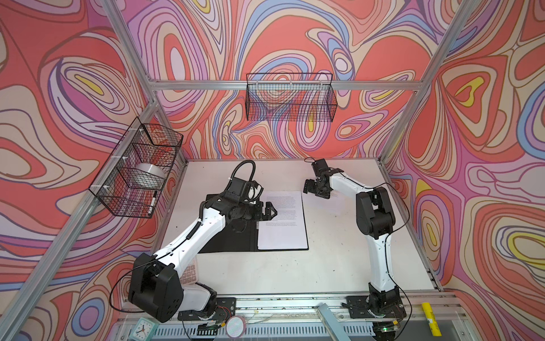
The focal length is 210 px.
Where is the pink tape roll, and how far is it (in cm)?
(234, 323), 67.5 cm
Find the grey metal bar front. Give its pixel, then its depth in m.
(325, 312), 0.712 m
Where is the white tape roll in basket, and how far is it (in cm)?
(152, 169), 73.9 cm
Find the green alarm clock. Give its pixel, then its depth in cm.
(143, 326), 69.2 cm
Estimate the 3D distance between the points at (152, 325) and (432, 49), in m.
1.454
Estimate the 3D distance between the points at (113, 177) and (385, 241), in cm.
87.6
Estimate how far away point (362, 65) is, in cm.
88.6
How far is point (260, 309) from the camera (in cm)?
76.0
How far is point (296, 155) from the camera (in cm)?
126.2
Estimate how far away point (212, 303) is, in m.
0.657
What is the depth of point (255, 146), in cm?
120.7
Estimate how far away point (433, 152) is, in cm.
87.6
